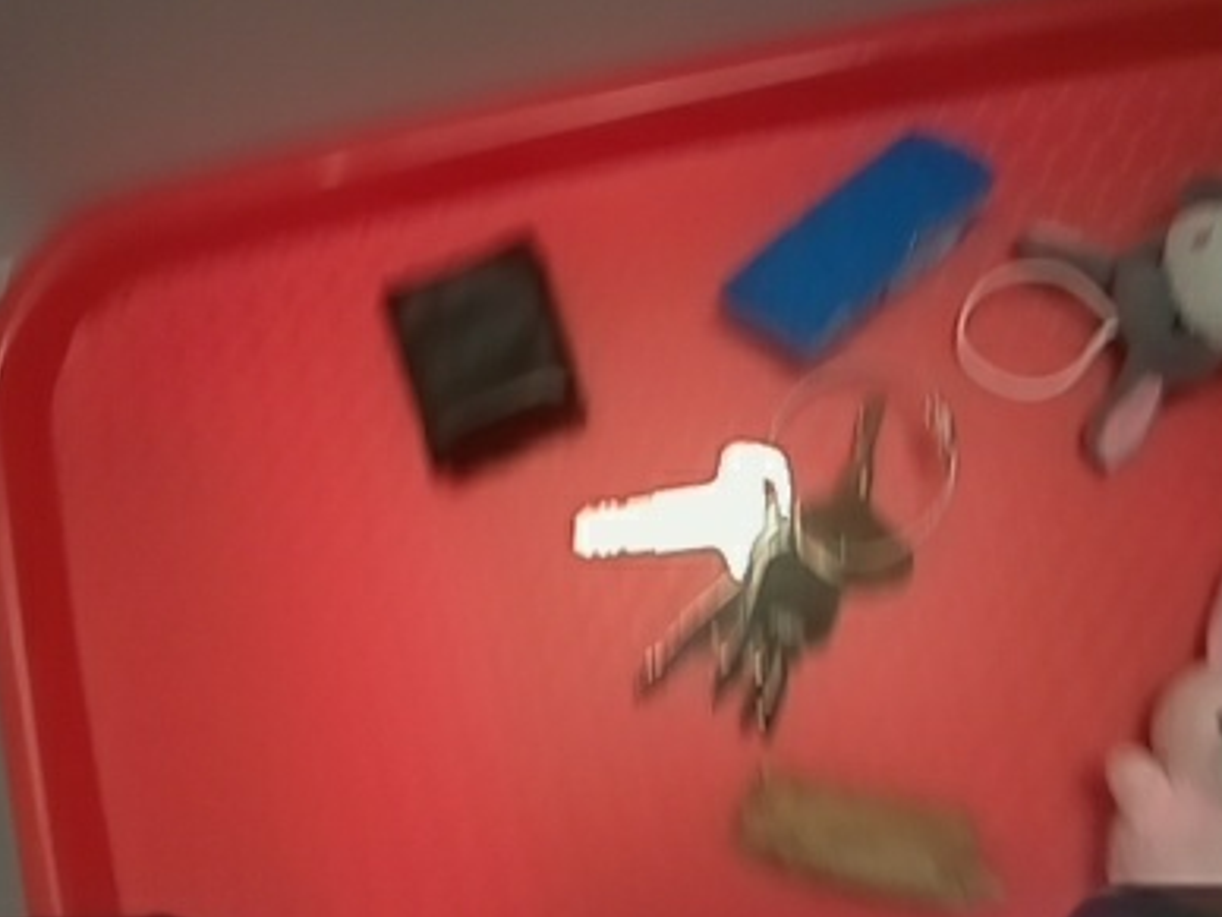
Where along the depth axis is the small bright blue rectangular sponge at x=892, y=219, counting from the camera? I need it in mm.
About 258 millimetres from the camera.

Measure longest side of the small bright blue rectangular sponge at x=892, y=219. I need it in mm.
I'd guess 71 millimetres.

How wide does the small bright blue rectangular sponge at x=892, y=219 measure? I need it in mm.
Close to 28 millimetres.

